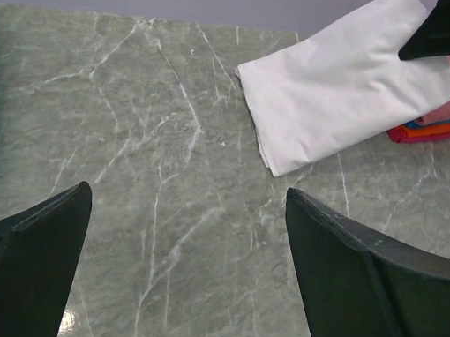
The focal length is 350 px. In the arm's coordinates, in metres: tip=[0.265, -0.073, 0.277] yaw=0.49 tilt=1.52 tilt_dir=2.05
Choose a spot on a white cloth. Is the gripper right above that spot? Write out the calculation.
White cloth: pixel (334, 89)
Spot straight below the gripper: (117, 317)
Gap right in the picture ≈ 0.263 m
Gap up in the picture ≈ 0.315 m
Picture right, in the arm's axes = (cos(yaw), sin(yaw)) = (cos(0.49), sin(0.49)) = (0.882, 0.471)
Picture up, in the arm's axes = (-sin(yaw), cos(yaw)) = (-0.471, 0.882)
Move = gap right × picture right + gap up × picture up = 0.263 × (0.882, 0.471) + 0.315 × (-0.471, 0.882) = (0.084, 0.402) m
Target = tip + move = (0.265, -0.073) + (0.084, 0.402) = (0.349, 0.329) m
Length of the move = √(0.084² + 0.402²) = 0.411 m
Lined up (within 0.02 m)? 0.411 ≥ 0.02, so no
